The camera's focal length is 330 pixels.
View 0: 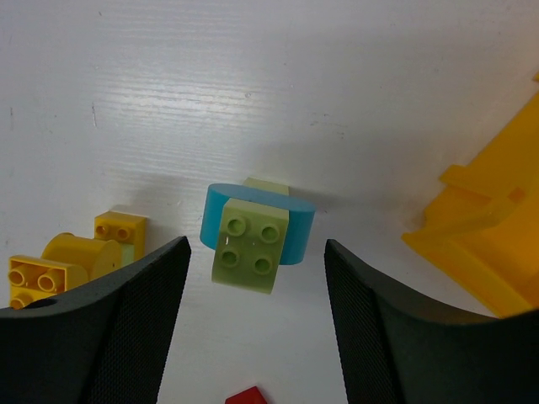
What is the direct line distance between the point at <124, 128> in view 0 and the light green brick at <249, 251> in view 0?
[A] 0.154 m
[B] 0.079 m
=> [A]
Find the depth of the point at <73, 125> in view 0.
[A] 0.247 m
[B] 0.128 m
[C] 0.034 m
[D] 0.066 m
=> [A]
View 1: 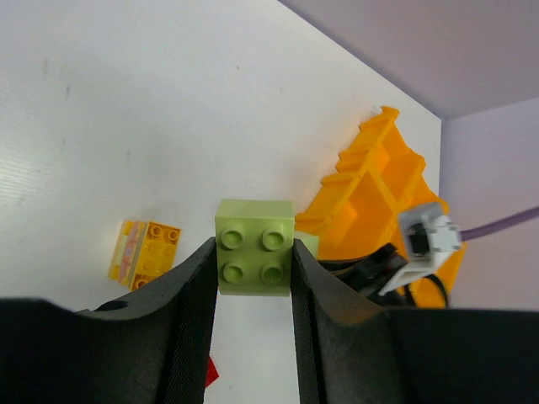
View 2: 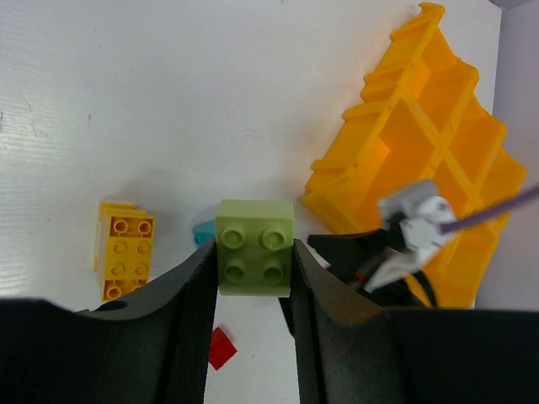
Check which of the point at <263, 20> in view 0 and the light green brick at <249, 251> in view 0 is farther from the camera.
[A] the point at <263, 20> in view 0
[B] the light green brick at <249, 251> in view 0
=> [A]
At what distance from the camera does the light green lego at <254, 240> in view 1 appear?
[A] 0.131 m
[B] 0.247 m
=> [A]
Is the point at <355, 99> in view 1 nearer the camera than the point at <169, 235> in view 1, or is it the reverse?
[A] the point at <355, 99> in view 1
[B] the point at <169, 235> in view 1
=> [B]
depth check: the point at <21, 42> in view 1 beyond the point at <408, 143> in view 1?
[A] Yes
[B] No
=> [B]
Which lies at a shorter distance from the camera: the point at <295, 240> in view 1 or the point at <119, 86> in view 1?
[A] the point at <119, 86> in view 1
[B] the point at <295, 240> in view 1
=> [B]
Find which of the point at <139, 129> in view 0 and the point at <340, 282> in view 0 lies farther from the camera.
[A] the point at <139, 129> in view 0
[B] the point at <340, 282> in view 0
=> [A]
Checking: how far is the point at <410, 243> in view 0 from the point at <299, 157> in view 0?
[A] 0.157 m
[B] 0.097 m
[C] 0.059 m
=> [B]
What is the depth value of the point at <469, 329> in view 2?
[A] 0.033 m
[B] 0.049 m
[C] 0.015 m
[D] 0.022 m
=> [A]
